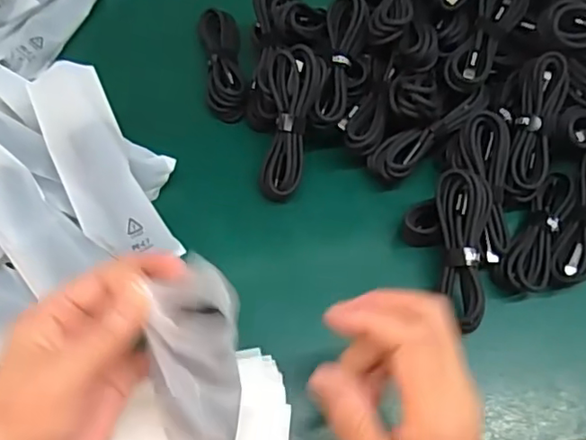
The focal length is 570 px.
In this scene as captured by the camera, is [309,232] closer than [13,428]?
No

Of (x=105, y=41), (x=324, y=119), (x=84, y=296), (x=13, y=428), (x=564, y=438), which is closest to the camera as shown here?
(x=13, y=428)

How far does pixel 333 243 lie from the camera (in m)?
0.445

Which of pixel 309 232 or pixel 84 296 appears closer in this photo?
pixel 84 296

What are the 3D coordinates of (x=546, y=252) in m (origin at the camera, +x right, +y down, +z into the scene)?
(0.182, 0.025, 0.425)

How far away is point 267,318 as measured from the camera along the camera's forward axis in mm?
411

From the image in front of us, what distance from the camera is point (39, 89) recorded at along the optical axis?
0.389 meters

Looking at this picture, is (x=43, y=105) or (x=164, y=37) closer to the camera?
(x=43, y=105)

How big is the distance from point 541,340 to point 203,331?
0.845 ft

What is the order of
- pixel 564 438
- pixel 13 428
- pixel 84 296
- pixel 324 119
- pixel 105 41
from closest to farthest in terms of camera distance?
pixel 13 428
pixel 84 296
pixel 564 438
pixel 324 119
pixel 105 41

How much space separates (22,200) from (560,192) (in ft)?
1.292

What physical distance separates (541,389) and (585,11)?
27.6 cm

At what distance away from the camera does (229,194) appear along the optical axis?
1.493 ft

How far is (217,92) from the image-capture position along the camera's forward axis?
1.564 ft

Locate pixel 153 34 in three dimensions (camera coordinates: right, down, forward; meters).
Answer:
(-0.127, -0.165, 0.517)

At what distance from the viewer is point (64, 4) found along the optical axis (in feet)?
1.659

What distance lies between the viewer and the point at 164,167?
1.420ft

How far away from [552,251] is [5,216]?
1.252 ft

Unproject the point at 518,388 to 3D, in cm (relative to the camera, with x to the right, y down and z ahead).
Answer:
(15.3, 11.6, 39.4)

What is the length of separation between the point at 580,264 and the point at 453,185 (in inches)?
4.25

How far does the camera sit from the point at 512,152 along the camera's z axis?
443mm

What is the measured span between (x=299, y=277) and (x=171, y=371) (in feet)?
0.551

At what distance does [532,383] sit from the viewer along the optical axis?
0.397 m
